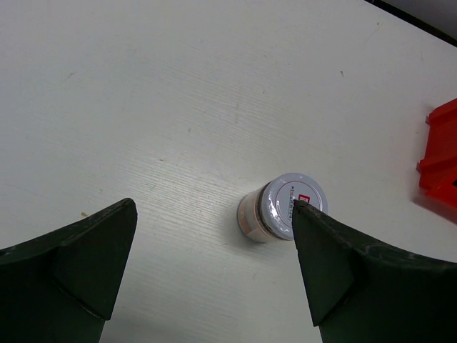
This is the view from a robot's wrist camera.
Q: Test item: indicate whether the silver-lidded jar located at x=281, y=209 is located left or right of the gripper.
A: right
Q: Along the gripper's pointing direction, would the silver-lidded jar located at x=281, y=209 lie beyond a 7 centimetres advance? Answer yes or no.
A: no
